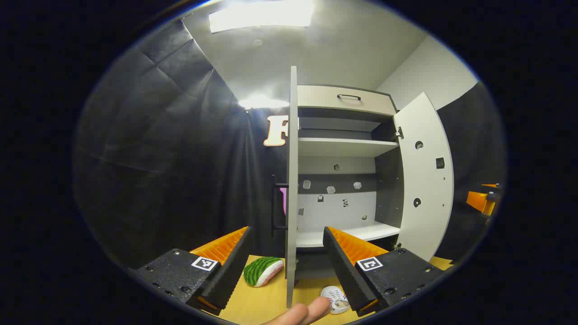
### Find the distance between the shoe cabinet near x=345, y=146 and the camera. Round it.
61 centimetres

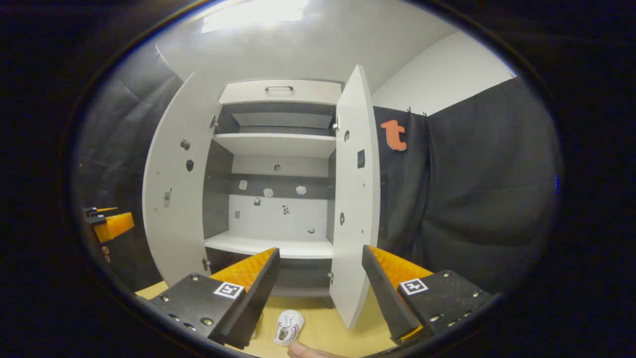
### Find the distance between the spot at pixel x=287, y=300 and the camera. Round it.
52 centimetres

